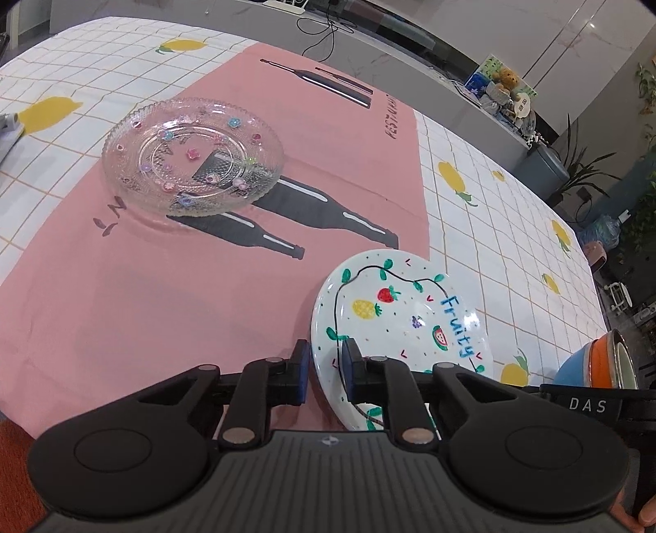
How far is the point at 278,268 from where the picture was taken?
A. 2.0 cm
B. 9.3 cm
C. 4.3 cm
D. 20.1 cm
D.
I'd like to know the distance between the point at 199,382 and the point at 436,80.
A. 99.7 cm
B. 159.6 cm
B.
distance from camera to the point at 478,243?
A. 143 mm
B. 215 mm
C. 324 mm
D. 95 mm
C.
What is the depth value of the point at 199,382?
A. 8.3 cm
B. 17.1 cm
A.
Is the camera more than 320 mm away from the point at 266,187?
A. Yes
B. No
B.
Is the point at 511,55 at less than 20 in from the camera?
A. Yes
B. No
B.
